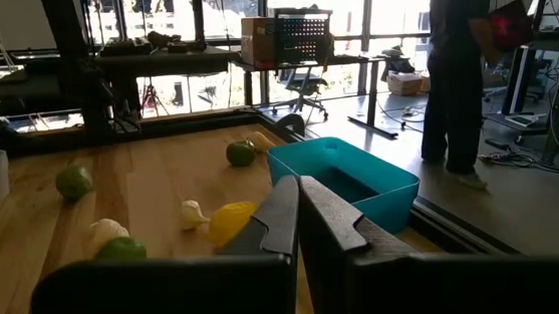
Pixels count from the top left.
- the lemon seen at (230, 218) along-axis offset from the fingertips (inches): 8.1
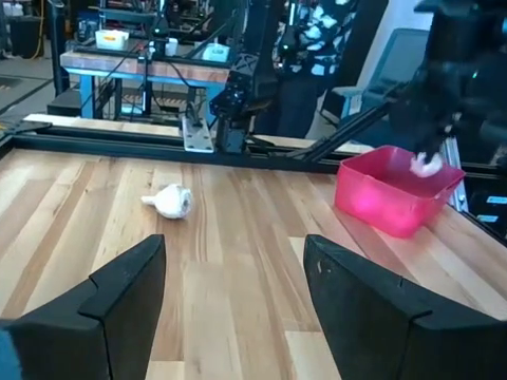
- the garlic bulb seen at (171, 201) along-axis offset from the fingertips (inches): 11.3
